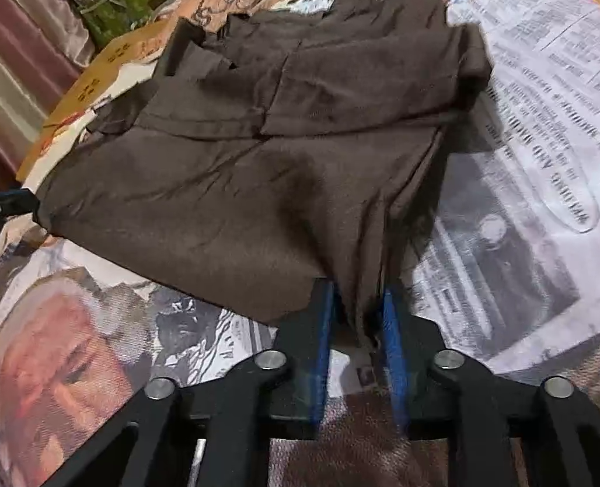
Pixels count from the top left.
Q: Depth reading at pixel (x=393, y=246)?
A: 13.8 centimetres
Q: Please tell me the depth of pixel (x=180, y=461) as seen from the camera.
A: 6.6 centimetres
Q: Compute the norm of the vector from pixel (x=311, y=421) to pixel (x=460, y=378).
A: 3.4 centimetres
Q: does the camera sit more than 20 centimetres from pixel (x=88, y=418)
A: No
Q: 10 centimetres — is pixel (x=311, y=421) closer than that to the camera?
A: Yes
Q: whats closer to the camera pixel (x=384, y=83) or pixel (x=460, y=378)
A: Pixel (x=460, y=378)
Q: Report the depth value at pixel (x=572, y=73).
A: 13.7 centimetres
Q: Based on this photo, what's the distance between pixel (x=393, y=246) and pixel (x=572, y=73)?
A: 14.2 centimetres
